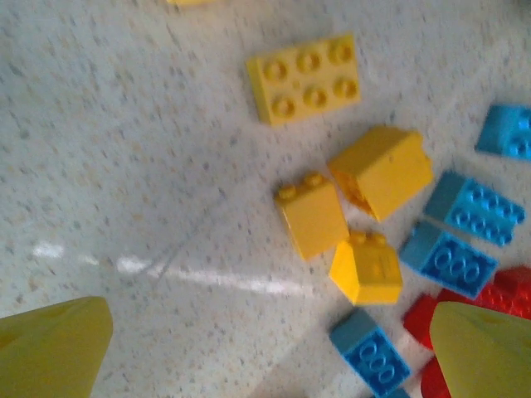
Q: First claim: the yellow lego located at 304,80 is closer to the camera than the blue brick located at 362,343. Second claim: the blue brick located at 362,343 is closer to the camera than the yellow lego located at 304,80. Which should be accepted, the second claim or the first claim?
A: The first claim
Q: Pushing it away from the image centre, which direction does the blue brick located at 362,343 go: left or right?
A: Right
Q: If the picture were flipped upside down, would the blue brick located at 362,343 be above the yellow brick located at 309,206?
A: Yes
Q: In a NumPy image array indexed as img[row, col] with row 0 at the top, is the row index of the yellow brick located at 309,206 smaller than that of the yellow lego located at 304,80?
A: No
